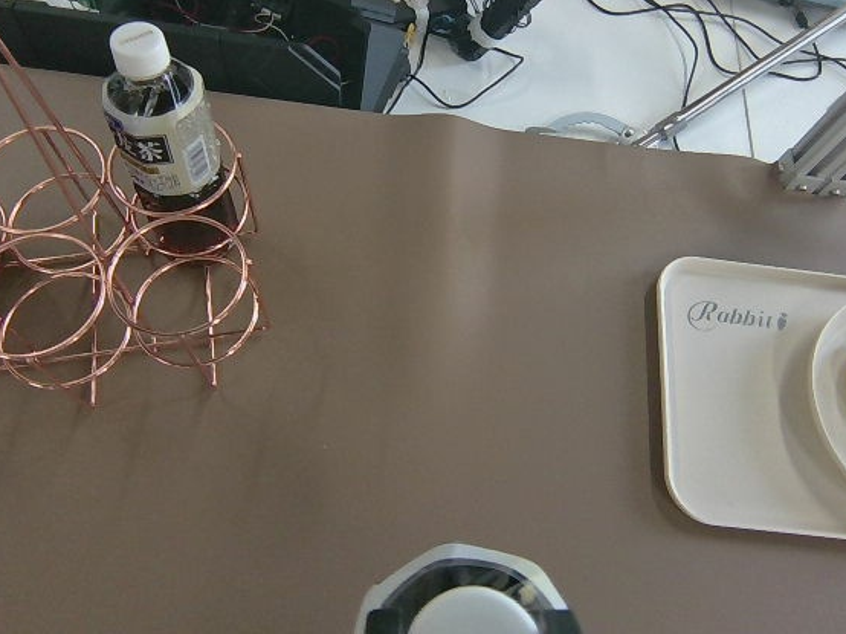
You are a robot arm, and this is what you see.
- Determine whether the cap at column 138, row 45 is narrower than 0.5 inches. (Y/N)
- N.
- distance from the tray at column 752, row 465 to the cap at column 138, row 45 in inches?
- 20.5 inches.
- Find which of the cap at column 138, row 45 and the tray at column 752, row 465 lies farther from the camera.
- The tray.
